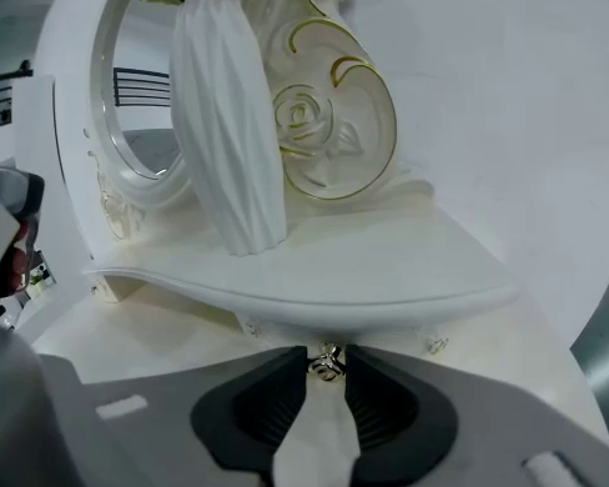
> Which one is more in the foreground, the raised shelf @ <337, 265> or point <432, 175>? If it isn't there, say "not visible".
the raised shelf @ <337, 265>
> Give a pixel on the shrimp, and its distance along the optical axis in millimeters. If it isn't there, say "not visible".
not visible
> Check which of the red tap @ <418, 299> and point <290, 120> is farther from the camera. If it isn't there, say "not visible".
not visible
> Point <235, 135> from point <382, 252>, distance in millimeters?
114 millimeters
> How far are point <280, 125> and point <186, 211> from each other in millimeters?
209 millimeters
